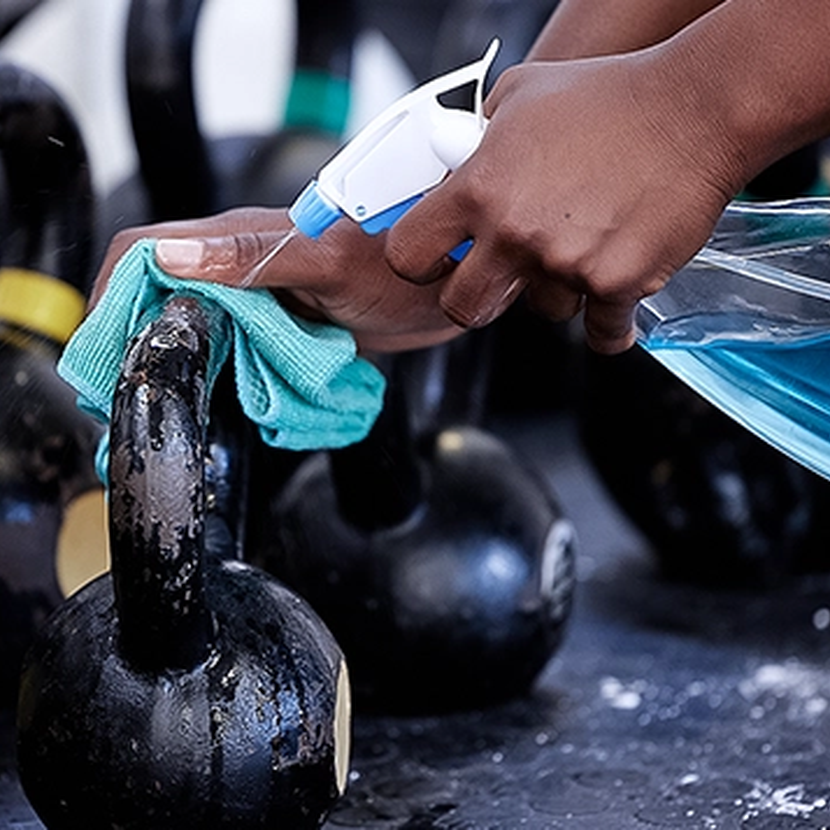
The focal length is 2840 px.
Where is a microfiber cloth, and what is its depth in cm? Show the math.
Pixel: (261, 342)
Edge pixels: (89, 315), (382, 401)
Span in the image = √((382 − 89)² + (401 − 315)²) = 305 px
Actual span ≈ 11.3 cm
Distance = focal length × actual span ÷ span in the image = 2840 × 11.3 ÷ 305 = 105.2 cm
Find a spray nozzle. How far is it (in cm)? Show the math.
Pixel: (396, 156)
Edge pixels: (301, 231), (498, 52)
Span in the image = √((498 − 301)² + (231 − 52)²) = 266 px
Actual span ≈ 9.5 cm
Distance = focal length × actual span ÷ span in the image = 2840 × 9.5 ÷ 266 = 101.4 cm
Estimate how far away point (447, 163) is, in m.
1.003
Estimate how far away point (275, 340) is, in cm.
104.2
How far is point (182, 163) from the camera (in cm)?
141.2
